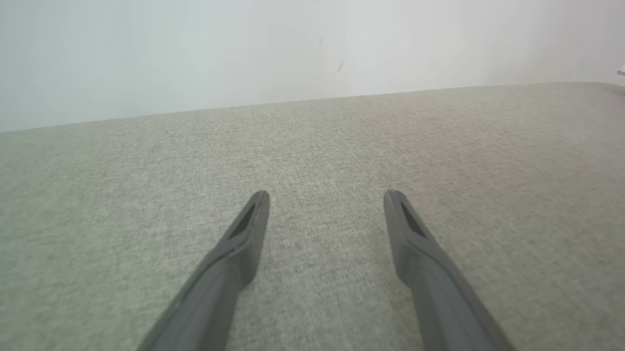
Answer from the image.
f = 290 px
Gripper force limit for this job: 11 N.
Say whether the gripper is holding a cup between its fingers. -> No, it isn't
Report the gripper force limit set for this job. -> 11 N
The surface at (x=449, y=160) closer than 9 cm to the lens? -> No.
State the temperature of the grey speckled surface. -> I can't tell the surface's temperature from a photo.
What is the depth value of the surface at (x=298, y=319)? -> I'd say 8.2 cm.
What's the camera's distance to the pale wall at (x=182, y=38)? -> Maybe 38.1 cm.
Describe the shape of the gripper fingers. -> Long and tapered, with rounded tips
